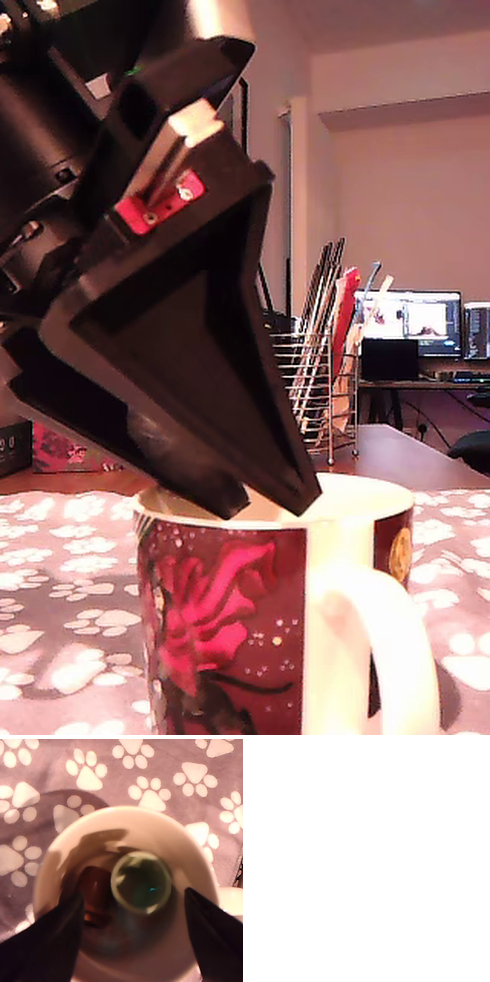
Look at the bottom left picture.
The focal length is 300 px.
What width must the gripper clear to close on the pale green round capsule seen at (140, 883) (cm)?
That'd be about 3.8 cm.

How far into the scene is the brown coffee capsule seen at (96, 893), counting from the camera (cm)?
Its depth is about 17.2 cm.

